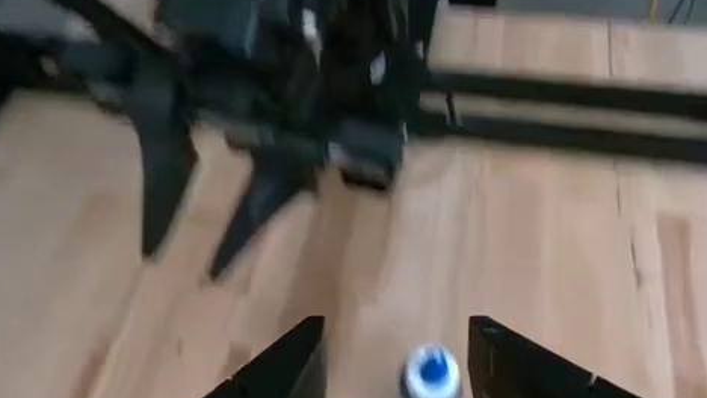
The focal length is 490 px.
### How far should the hand move laterally to line up with the bottle at (428, 389) in inches?
right: 1.0 inches

### The bottle at (428, 389): how far in front of the fingers, along the direction the hand points in inches?
4.3 inches

